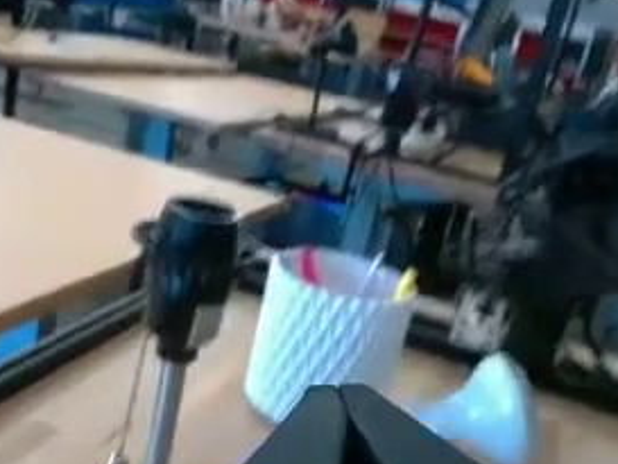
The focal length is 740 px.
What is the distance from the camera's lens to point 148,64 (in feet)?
10.398

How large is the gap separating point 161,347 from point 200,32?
15.744ft

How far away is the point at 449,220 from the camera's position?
2.323m

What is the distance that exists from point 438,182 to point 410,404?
1.515 m

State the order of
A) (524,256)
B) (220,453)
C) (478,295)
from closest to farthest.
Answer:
1. (220,453)
2. (524,256)
3. (478,295)

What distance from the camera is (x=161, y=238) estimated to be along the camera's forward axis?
0.980 ft

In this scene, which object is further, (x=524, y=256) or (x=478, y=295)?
(x=478, y=295)

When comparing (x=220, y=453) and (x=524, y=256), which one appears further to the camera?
(x=524, y=256)

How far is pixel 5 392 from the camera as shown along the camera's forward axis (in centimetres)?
52.8

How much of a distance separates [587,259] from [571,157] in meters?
0.089

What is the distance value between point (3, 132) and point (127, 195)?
0.437 meters

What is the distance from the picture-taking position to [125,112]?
235.9cm

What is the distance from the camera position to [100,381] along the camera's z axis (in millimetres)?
581

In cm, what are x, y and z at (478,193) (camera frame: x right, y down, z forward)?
(47.0, -10.4, 208.0)

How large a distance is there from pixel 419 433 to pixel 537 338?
2.361ft

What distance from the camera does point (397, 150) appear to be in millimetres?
2299

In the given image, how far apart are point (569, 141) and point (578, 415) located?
0.921 ft

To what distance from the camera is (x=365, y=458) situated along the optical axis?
82 mm

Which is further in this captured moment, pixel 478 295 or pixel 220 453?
pixel 478 295

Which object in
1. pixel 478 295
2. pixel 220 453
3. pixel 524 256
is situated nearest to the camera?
pixel 220 453

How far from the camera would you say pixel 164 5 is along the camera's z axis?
4.836 m

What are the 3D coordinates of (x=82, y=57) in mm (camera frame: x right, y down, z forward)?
(-840, -642, 2735)

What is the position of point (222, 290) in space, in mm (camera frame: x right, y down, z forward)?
(-36, 25, 302)
